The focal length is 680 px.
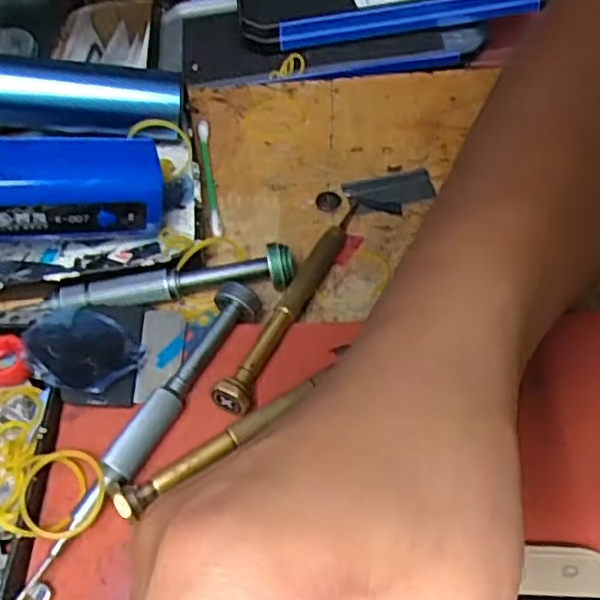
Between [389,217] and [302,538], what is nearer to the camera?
[302,538]

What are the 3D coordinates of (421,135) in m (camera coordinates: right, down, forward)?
(0.056, -0.075, 0.315)

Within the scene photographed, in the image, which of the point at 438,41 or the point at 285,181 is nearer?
the point at 285,181

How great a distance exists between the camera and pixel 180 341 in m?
0.252

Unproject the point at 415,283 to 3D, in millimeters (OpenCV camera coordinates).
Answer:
(32, -5, 193)

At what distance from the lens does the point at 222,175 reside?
30.6 cm

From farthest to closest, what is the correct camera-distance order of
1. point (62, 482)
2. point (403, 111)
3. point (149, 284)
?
1. point (403, 111)
2. point (149, 284)
3. point (62, 482)

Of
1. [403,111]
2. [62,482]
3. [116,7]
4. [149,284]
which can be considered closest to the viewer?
[62,482]

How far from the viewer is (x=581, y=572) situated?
0.196 meters

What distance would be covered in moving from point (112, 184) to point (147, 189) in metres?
0.013

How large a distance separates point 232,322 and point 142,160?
0.076m

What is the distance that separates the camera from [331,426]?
0.153m

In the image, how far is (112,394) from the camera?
0.238m

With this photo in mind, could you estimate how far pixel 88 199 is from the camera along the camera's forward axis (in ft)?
0.839

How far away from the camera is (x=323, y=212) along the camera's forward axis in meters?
0.295

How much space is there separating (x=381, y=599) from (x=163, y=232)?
184 mm

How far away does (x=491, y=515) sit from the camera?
14.7 cm

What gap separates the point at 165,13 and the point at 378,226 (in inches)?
8.12

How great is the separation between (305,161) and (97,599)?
0.196 m

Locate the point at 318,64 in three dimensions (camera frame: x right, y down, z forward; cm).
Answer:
(1.0, -12.1, 35.4)

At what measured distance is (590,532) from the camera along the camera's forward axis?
0.210 m

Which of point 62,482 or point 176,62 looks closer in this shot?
point 62,482

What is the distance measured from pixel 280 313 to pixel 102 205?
0.079 meters
